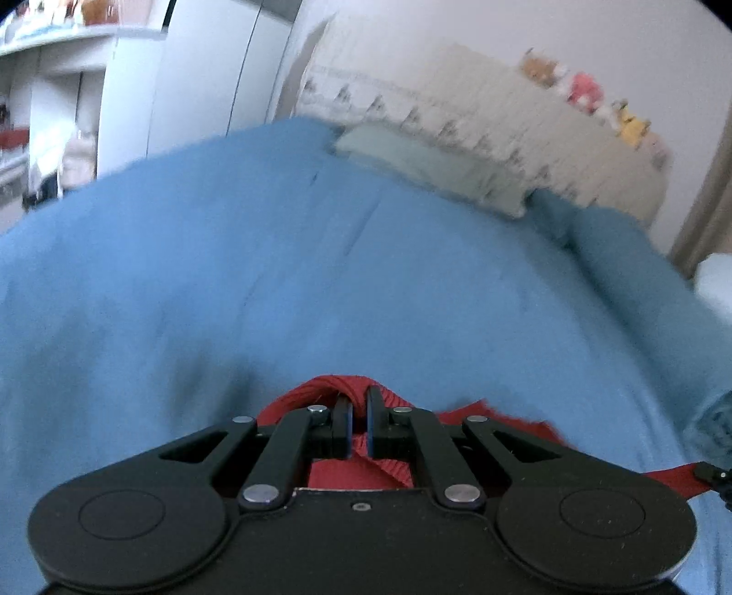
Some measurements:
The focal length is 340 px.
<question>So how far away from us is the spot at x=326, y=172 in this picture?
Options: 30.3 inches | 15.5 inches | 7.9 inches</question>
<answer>30.3 inches</answer>
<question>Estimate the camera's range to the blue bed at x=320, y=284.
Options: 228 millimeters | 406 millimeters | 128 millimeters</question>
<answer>406 millimeters</answer>
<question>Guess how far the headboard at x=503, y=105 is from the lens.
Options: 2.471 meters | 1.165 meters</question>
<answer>1.165 meters</answer>
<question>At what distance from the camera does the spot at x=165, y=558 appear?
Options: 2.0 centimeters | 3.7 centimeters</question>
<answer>3.7 centimeters</answer>
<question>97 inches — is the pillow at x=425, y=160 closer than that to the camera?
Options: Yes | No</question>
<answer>Yes</answer>
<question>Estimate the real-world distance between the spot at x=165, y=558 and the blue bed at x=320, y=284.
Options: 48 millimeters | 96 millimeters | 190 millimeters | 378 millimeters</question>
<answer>378 millimeters</answer>
